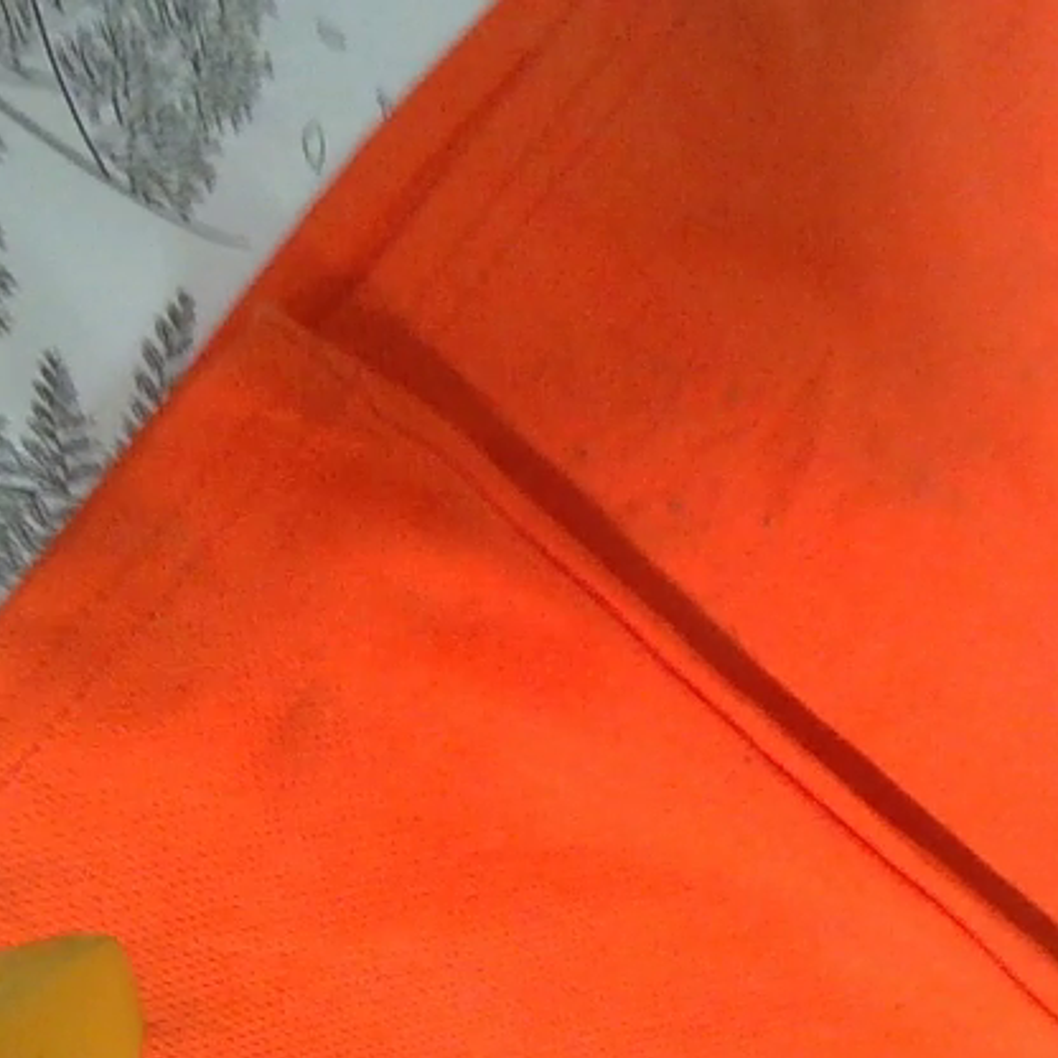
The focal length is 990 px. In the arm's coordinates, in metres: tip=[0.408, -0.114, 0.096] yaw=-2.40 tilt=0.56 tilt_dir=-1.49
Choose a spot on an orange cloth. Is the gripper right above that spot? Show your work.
Orange cloth: at (761, 558)
Where the gripper would land: (456, 808)
Offset right in the picture: about 0.058 m
Offset up in the picture: about 0.042 m
Picture right, in the arm's axes = (cos(yaw), sin(yaw)) = (cos(-2.40), sin(-2.40)) = (-0.737, -0.675)
Picture up, in the arm's axes = (-sin(yaw), cos(yaw)) = (0.675, -0.737)
Move = offset right * picture right + offset up * picture up = 0.058 * (-0.737, -0.675) + 0.042 * (0.675, -0.737) = (-0.014, -0.070) m
Goal = tip + move = (0.408, -0.114) + (-0.014, -0.070) = (0.394, -0.184) m
Length of the move = sqrt((-0.014)^2 + (-0.070)^2) = 0.071 m
Lined up (within 0.02 m)? 0.071 >= 0.02, so no
